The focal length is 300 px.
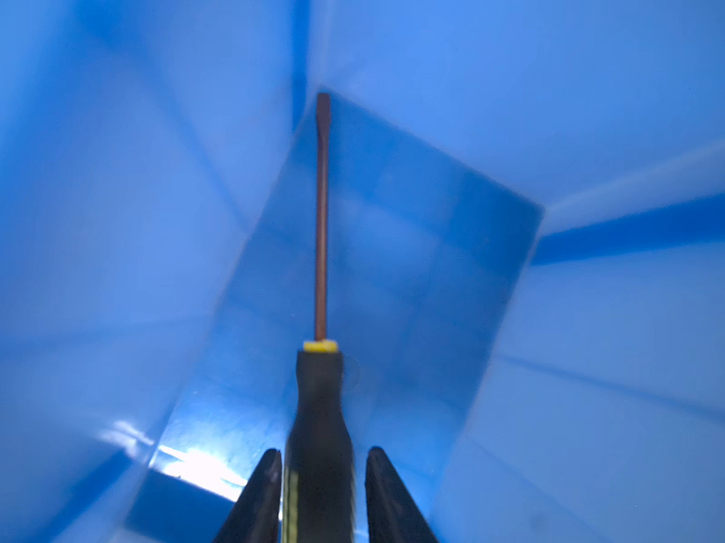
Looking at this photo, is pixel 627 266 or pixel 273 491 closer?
pixel 273 491

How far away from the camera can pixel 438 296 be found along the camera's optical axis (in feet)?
0.47

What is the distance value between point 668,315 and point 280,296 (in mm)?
128

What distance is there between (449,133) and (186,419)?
157 mm

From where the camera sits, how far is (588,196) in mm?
136

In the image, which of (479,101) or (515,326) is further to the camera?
(515,326)

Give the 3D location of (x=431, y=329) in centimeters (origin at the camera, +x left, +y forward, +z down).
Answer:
(-3.0, 14.4, 2.5)

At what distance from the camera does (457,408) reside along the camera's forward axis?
0.486ft

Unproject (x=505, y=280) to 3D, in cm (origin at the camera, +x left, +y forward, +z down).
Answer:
(-6.5, 15.2, 0.4)

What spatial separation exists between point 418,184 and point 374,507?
114mm

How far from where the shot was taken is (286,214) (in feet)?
0.42

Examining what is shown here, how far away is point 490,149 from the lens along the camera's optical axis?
5.08 inches

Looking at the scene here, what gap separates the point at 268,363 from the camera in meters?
0.13

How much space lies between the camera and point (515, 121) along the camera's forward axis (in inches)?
4.35

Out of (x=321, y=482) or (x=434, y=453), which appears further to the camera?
(x=434, y=453)

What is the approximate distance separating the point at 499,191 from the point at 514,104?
50 millimetres

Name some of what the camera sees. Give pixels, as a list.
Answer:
- screwdriver (318, 422)

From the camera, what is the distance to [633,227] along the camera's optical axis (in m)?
0.12
